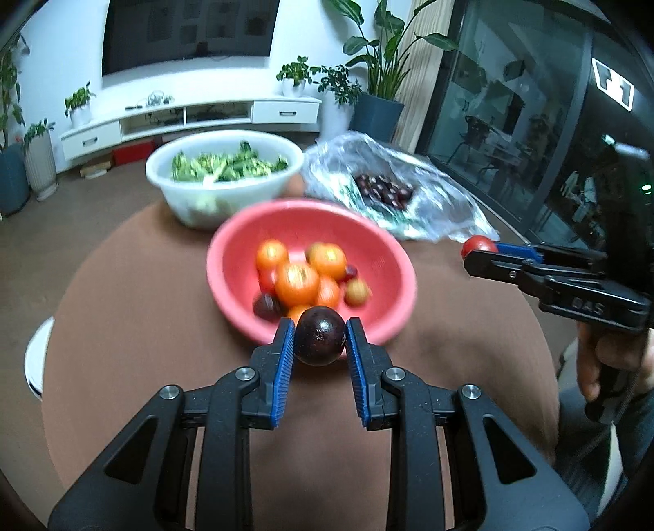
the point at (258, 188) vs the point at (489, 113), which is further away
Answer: The point at (489, 113)
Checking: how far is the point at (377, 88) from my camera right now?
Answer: Approximately 1.8m
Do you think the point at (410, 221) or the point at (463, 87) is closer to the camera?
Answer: The point at (410, 221)
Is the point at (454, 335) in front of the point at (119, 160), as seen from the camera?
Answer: Yep
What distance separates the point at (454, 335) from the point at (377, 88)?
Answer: Approximately 2.2m
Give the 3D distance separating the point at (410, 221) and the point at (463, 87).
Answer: Approximately 2.9m
